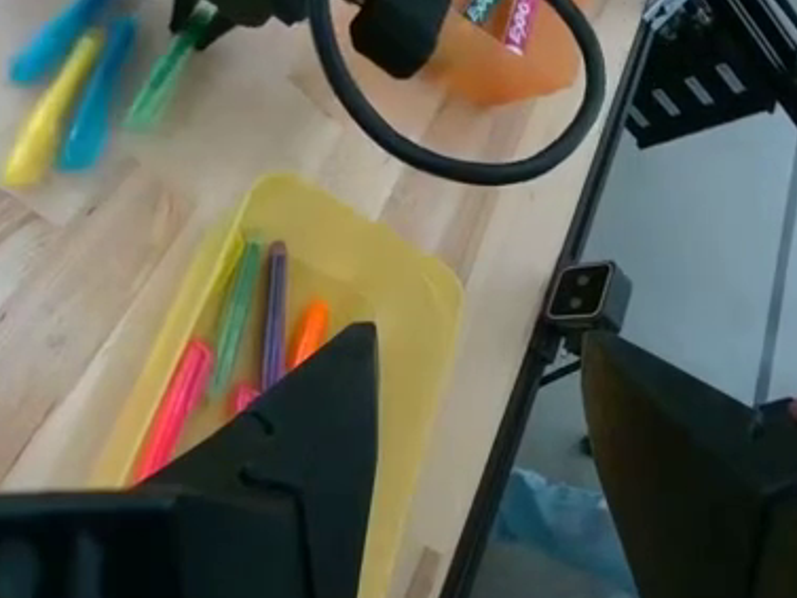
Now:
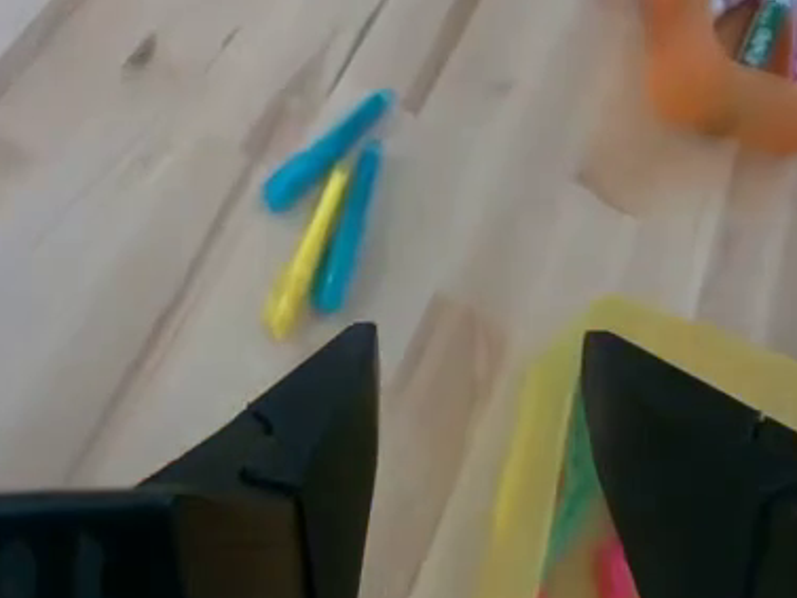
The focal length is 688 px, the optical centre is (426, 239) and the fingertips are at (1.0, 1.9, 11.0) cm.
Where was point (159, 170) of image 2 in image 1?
out of view
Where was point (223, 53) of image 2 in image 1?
out of view
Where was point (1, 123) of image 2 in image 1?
out of view
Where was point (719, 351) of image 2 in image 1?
[383, 246]
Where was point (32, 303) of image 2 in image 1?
out of view
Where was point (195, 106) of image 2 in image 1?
out of view
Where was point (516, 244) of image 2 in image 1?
[221, 123]
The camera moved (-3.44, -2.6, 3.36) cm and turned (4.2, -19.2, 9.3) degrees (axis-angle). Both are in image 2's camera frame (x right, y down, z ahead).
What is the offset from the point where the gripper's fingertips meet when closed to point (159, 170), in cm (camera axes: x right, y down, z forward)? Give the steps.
Match in image 1: out of view, so can't triangulate
Depth by eye ≈ 30.2 cm
Right of the camera = (x − centre x) × depth / focal length = (159 − 426) × 30.2 / 688 = -11.7 cm
Down from the camera = (y − centre y) × depth / focal length = (170 − 239) × 30.2 / 688 = -3.0 cm
From the fingertips = (right, down, depth) − fingertips = (-11.7, -3.0, 30.2) − (1.0, 1.9, 11.0) = (-12.7, -4.9, 19.2) cm
Between the fingers? no
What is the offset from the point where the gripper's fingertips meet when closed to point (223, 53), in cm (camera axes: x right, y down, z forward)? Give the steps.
Match in image 1: out of view, so can't triangulate
Depth by eye ≈ 32.7 cm
Right of the camera = (x − centre x) × depth / focal length = (223 − 426) × 32.7 / 688 = -9.6 cm
Down from the camera = (y − centre y) × depth / focal length = (53 − 239) × 32.7 / 688 = -8.8 cm
From the fingertips = (right, down, depth) − fingertips = (-9.6, -8.8, 32.7) − (1.0, 1.9, 11.0) = (-10.6, -10.7, 21.7) cm
Between the fingers? no
